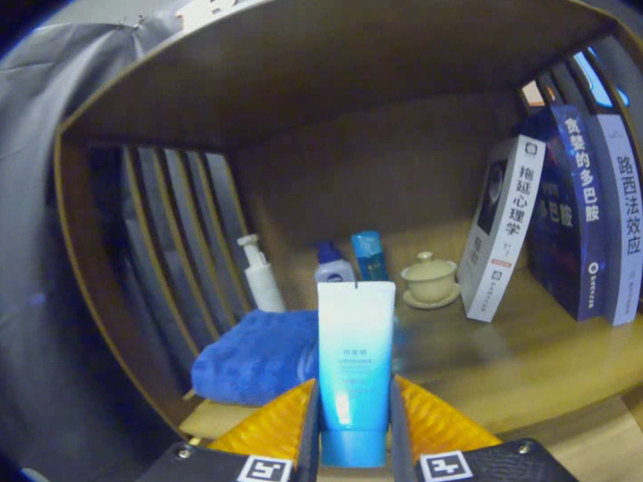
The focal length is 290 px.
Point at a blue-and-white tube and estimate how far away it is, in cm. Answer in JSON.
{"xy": [357, 331], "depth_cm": 12.5}
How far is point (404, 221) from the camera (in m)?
0.47
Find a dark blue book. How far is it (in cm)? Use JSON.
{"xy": [582, 205], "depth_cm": 21.9}
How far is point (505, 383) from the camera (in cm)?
21.8
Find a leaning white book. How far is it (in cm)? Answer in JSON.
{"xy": [503, 222], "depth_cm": 28.9}
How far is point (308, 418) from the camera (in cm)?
9.8
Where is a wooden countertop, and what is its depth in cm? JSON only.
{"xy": [545, 357], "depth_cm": 22.9}
